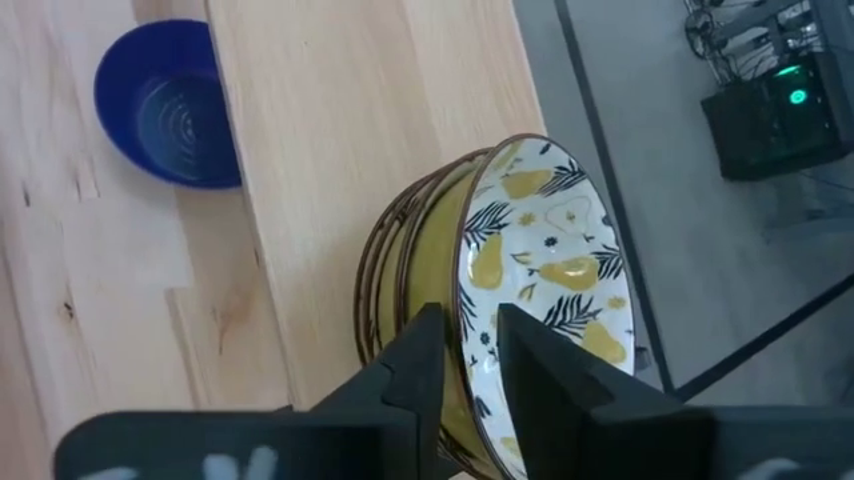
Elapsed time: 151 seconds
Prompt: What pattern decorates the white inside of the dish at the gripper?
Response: It has yellow pears, dark leafy sprigs and small flowers.

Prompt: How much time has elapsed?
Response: The elapsed time is 151 seconds.

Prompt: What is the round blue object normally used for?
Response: Holding food

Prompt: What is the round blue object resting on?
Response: A light wooden surface

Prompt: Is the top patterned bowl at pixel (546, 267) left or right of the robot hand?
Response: Right for the top patterned bowl at pixel (546, 267).

